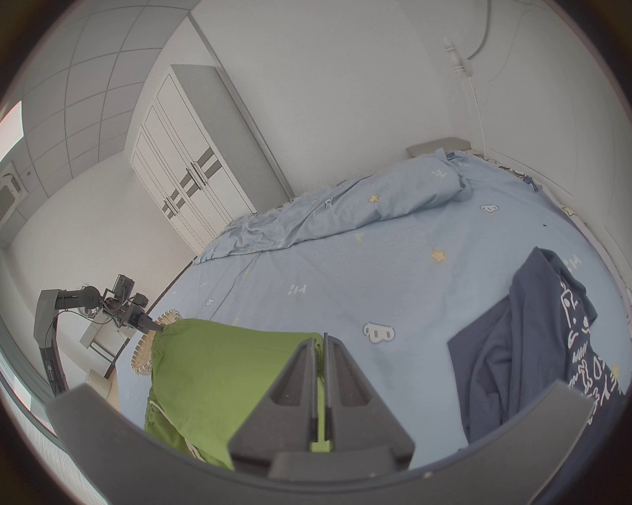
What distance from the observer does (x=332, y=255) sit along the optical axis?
468 mm

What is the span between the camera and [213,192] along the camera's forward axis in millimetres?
1324

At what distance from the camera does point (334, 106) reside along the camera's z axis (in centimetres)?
106.6

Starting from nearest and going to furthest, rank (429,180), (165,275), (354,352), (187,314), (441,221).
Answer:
(354,352)
(441,221)
(429,180)
(187,314)
(165,275)

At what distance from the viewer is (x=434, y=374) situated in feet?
0.533

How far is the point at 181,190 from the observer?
4.664 feet

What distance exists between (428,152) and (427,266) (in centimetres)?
94.7

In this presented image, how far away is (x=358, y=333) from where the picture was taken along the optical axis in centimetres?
26.2

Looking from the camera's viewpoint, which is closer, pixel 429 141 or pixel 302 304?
pixel 302 304

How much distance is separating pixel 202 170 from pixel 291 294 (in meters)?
1.428

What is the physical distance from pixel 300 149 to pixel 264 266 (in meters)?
1.254

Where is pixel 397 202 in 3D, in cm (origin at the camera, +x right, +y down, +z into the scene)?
(24.1, -14.7, 45.7)

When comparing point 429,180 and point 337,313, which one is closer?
point 337,313

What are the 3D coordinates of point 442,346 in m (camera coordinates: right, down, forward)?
(0.178, 0.130, 0.184)

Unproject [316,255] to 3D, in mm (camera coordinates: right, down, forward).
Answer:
(5, 7, 501)

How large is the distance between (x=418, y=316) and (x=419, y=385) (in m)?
0.105

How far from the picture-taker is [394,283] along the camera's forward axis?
30.6 centimetres

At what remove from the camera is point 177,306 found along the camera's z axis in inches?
27.54

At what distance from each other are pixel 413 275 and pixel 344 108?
138.3 cm

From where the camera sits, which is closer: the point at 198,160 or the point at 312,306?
the point at 312,306

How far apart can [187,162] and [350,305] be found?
1.736m

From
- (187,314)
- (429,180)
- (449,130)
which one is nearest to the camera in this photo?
(429,180)

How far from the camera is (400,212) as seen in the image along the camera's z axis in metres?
0.454
